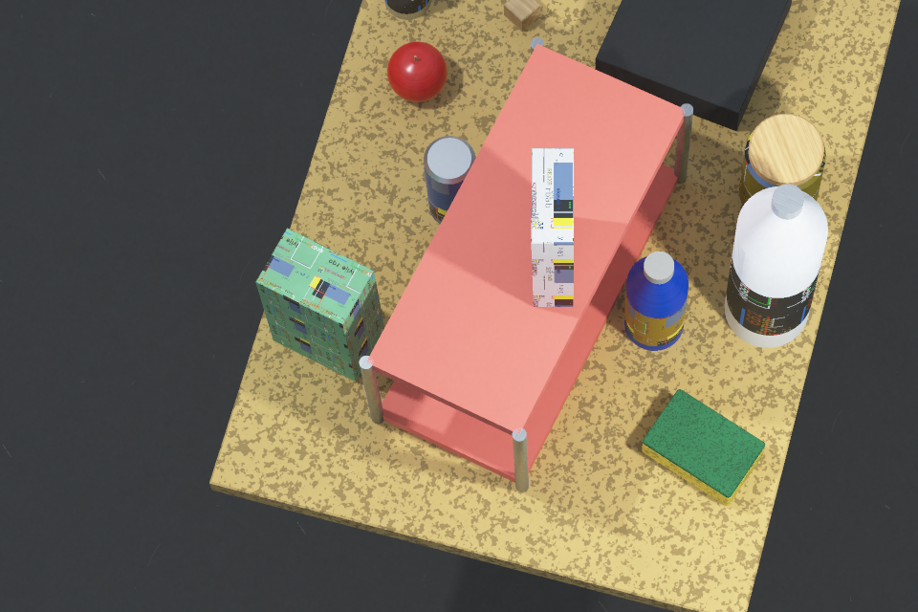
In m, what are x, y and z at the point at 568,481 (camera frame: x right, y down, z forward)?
(0.112, 0.180, 2.949)

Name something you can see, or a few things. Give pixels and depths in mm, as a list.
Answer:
- block (522, 12): 3093 mm
- box (320, 303): 2828 mm

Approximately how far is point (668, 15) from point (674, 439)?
466mm

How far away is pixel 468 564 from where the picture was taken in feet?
11.888

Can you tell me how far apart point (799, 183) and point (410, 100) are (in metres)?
0.435

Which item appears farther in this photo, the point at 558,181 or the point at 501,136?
the point at 501,136

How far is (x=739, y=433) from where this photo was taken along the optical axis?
2.920 metres

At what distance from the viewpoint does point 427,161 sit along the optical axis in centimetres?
292.6

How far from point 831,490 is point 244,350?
0.774 m

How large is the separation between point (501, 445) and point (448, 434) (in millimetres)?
56

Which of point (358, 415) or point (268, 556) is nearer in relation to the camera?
point (358, 415)

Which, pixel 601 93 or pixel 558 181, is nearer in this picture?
pixel 558 181

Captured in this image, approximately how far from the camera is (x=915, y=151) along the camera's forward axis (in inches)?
149.06

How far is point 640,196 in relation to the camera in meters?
2.853

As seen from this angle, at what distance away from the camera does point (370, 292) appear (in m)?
2.867

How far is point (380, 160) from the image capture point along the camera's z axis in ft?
10.084

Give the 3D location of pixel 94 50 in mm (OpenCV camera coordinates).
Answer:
(-491, -344, 3877)

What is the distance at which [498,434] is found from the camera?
2951mm
